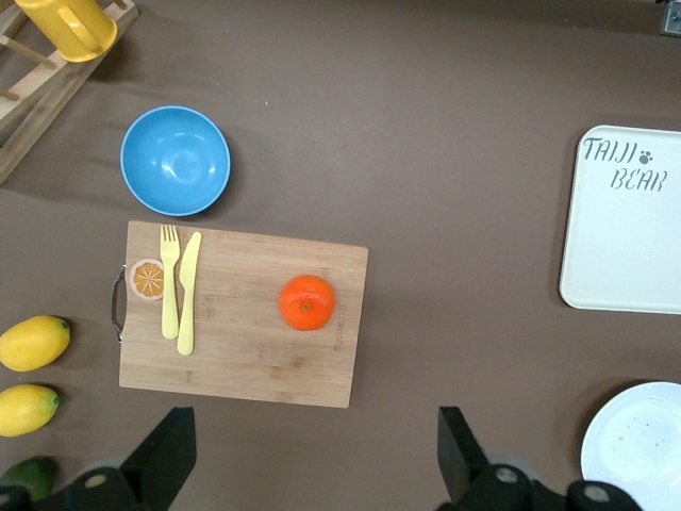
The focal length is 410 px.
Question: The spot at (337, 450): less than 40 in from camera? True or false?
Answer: true

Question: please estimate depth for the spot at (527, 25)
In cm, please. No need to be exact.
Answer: It's 56 cm away.

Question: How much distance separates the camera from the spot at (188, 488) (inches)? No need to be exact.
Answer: Looks like 24 in.

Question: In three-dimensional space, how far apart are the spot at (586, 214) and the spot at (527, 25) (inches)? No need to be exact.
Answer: Straight line: 11 in.

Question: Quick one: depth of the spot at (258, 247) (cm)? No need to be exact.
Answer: It's roughly 57 cm from the lens.

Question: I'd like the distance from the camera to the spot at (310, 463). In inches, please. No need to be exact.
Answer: 24 in or so.

